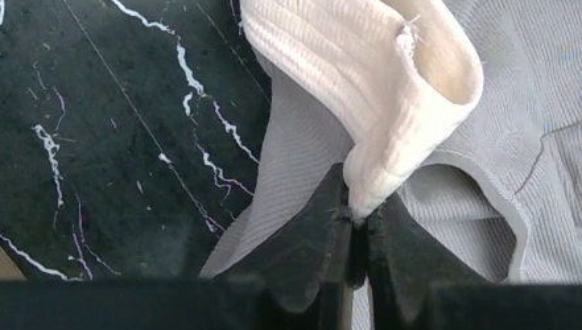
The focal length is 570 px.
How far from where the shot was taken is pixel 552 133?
219 mm

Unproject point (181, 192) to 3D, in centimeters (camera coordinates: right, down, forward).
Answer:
(-3.7, 0.9, 20.5)

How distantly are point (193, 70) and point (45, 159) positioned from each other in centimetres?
5.4

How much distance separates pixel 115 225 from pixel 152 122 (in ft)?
0.12

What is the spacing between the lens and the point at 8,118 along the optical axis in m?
0.19

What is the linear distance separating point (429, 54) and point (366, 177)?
0.099ft

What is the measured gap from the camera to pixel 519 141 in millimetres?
212

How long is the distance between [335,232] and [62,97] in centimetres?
12.5

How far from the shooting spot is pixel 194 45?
19.3cm

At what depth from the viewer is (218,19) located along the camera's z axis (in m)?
0.19

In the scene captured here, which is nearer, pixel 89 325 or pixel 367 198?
pixel 89 325

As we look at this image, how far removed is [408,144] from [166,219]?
118 mm

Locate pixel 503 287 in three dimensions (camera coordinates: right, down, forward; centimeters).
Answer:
(1.3, 0.7, 3.3)

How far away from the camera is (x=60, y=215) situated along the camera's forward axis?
200 mm

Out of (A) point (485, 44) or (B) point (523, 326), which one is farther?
(A) point (485, 44)

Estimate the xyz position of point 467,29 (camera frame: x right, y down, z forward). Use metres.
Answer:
(0.064, -0.049, 0.196)

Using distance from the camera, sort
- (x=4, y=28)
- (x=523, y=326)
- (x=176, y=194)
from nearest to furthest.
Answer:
(x=523, y=326) → (x=4, y=28) → (x=176, y=194)

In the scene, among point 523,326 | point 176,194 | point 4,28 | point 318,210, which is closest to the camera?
point 523,326

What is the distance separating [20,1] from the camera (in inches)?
7.10

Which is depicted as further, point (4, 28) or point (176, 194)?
point (176, 194)

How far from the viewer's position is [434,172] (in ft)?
0.68

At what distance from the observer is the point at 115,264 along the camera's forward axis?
0.21 metres

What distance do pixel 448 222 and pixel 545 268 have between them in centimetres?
5.1
